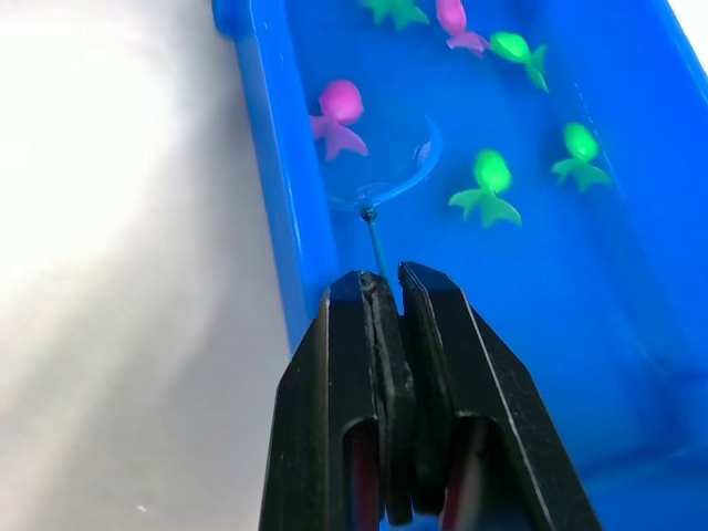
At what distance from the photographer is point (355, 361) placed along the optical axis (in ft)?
0.20

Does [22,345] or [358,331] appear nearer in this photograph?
[358,331]

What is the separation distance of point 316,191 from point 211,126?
3.90 inches

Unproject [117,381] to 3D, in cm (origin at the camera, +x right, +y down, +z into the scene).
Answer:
(-7.9, 4.0, 14.3)

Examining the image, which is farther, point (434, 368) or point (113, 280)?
point (113, 280)

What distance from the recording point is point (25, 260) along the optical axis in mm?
147

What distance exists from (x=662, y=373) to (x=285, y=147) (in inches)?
7.23

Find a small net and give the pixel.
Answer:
(391, 178)

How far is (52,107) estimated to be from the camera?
0.17m

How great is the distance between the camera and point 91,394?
5.51 inches

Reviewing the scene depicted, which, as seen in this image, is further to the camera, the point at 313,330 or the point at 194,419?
the point at 194,419

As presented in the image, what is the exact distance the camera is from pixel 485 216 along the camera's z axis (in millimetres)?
182

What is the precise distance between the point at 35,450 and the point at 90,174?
3.82 inches

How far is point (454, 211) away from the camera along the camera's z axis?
0.588 feet

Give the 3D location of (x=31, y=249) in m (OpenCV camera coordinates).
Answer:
(-0.112, -0.004, 0.149)

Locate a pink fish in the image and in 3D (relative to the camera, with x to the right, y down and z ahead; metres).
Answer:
[335,114], at (-0.008, -0.059, 0.173)

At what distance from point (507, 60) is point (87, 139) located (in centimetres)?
19.5

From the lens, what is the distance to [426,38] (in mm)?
208

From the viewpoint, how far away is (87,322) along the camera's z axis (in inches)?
5.77
